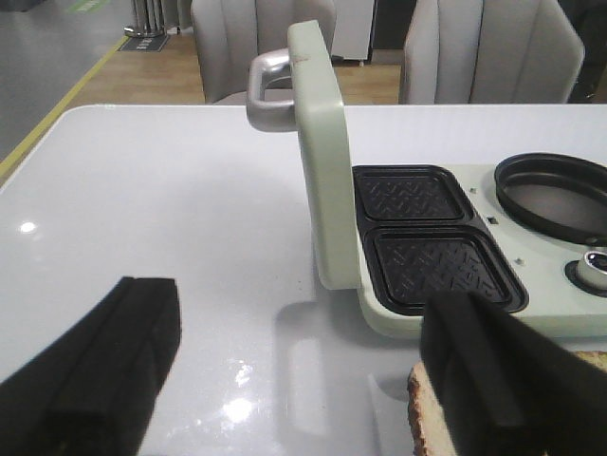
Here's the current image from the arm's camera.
The additional distance from the camera to the spot at pixel (370, 134), beyond the spot at pixel (425, 175), is 211 mm.
In camera coordinates, the spot at pixel (397, 189) has a depth of 561 mm.
Relative to the camera, the spot at pixel (421, 248) sits at a depth of 471 mm.
Relative to the spot at pixel (148, 294), the spot at pixel (463, 167) is further back by 495 mm.
The spot at pixel (110, 206) lies at roughly 606 mm from the camera.
